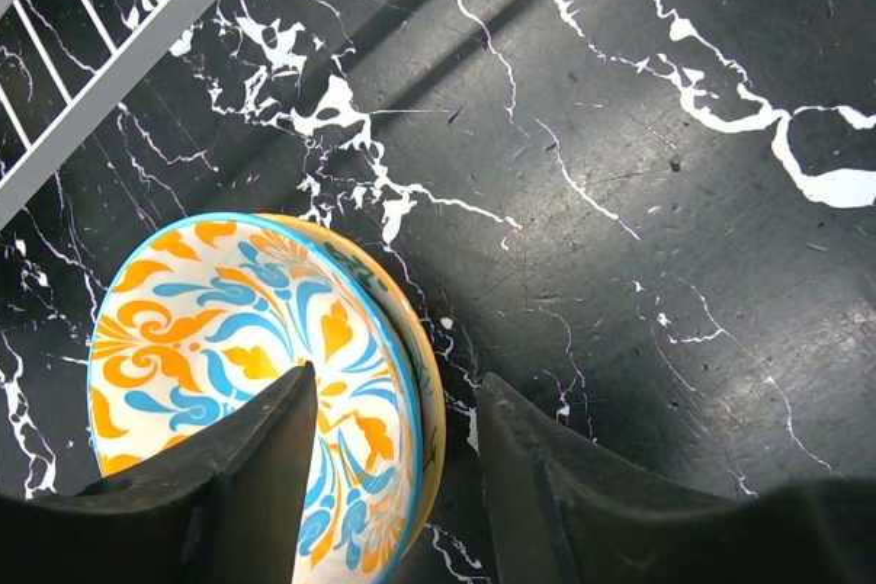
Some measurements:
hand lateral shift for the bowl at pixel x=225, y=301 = 6.0 cm to the left
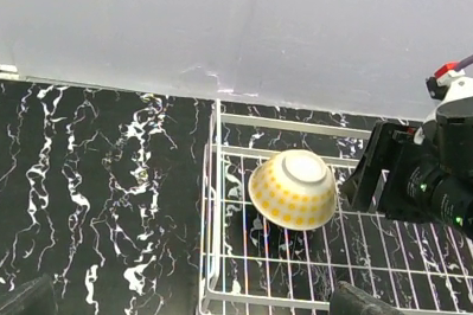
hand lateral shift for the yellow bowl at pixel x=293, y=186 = 11.8 cm to the right
